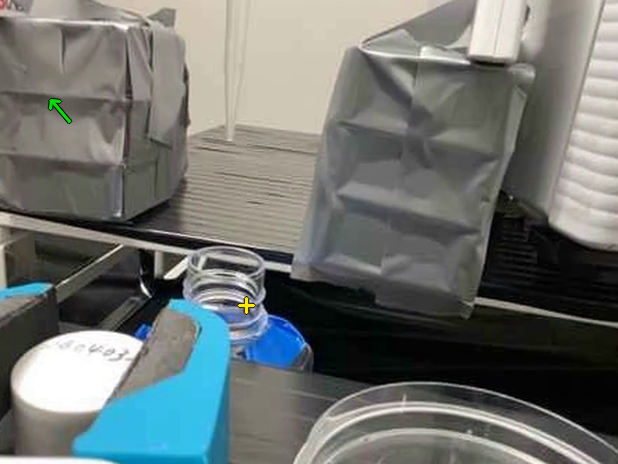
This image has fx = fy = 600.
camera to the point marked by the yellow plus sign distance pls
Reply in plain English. The point marked by the yellow plus sign sits about 26.4 cm away.
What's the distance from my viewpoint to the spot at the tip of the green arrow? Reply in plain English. About 34.7 cm.
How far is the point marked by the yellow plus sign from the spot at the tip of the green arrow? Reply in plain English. Roughly 18.1 cm.
